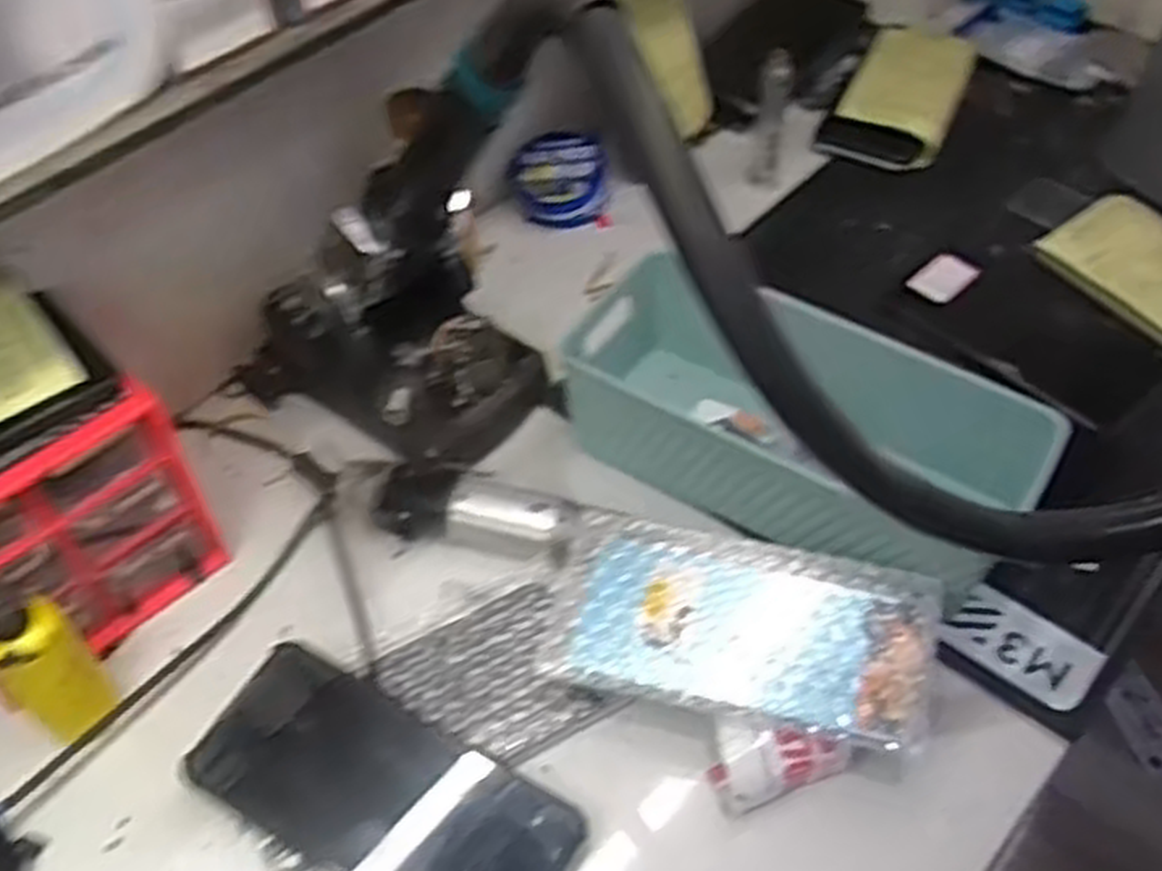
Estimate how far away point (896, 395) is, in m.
0.520
